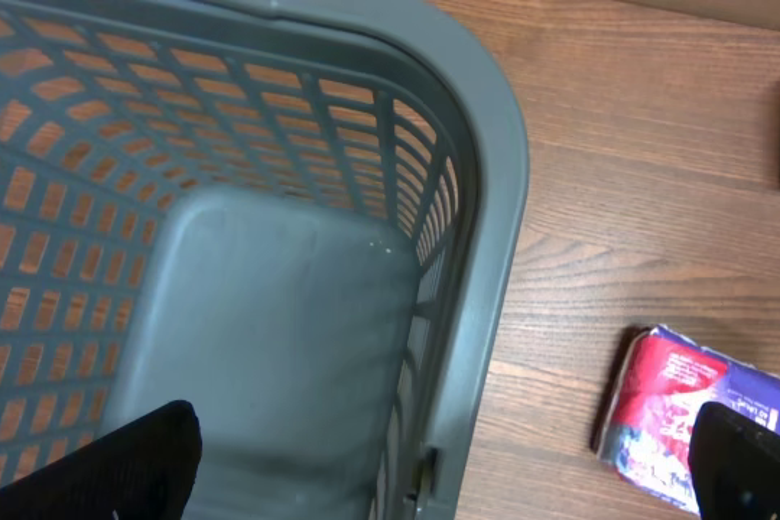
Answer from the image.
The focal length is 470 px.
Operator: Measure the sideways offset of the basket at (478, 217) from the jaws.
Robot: From here, 0.014 metres to the right.
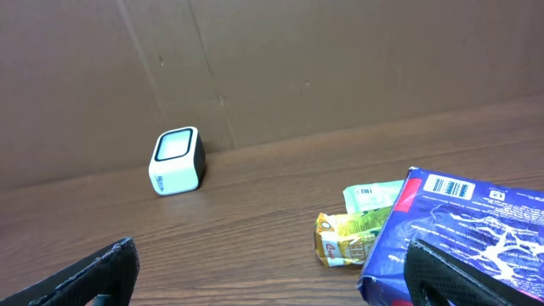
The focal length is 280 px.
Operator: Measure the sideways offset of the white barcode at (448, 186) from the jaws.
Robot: From here, 0.142 metres to the right.
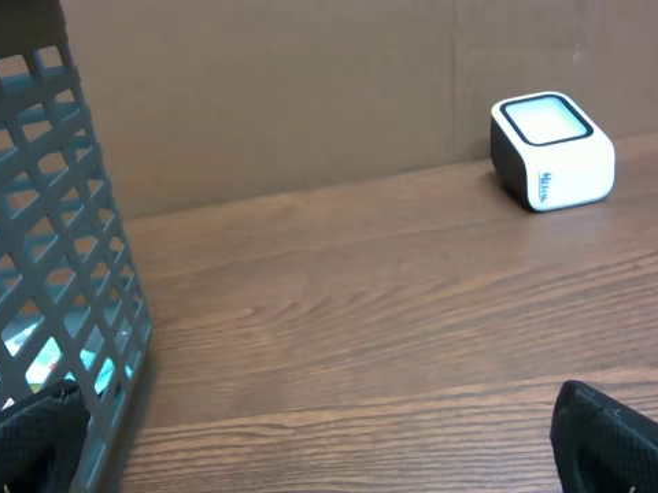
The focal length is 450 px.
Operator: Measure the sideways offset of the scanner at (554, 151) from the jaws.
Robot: From here, 0.241 metres to the right.
